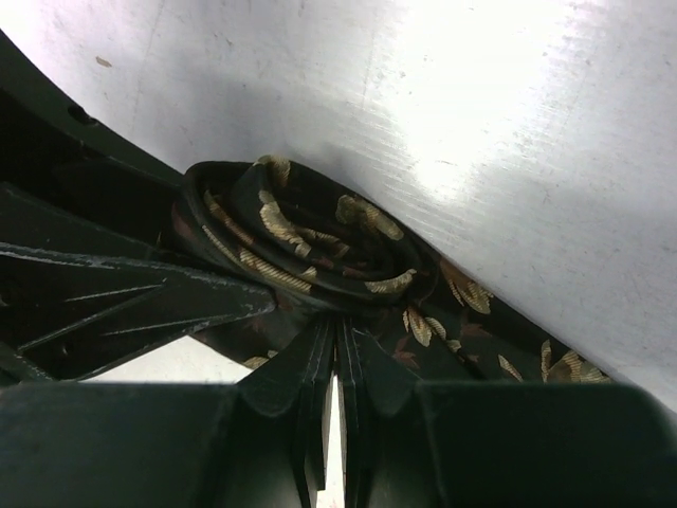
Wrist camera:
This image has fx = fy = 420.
- dist the spot at pixel x=389, y=182 to the spot at pixel x=245, y=93 (mm): 73
- the spot at pixel x=389, y=182 depth value (mm): 154
- the spot at pixel x=453, y=229 distance from viewpoint (mm): 148
- the spot at pixel x=635, y=35 vs the spot at pixel x=352, y=54 closest: spot at pixel x=635, y=35
- the spot at pixel x=156, y=261 ↔ the spot at pixel x=352, y=54 distance (mm): 94
- real distance the spot at pixel x=453, y=229 to the spot at pixel x=332, y=287 (mm): 50
- distance from camera to the spot at pixel x=332, y=287 (mm): 129
